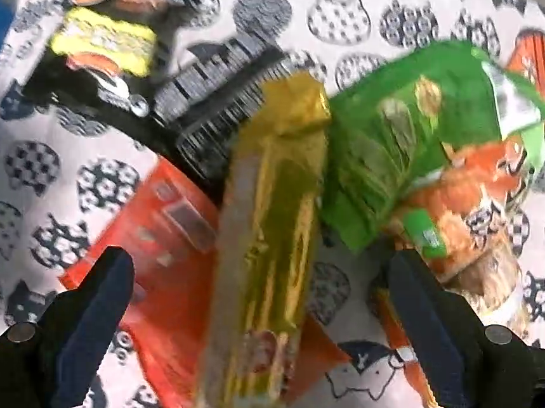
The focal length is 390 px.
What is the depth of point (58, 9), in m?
0.249
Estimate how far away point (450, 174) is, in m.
0.172
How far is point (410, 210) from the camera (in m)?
0.166
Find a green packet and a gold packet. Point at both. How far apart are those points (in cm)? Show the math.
Green packet: pixel (445, 93), depth ~ 15.5 cm
Gold packet: pixel (280, 153), depth ~ 16.1 cm
Offset in the image plane ~ 7.6 cm
Depth offset = 16.1 - 15.5 = 0.6 cm
Total distance = sqrt(offset in the image plane**2 + depth offset**2) = sqrt(7.6**2 + 0.6**2) = 7.6 cm
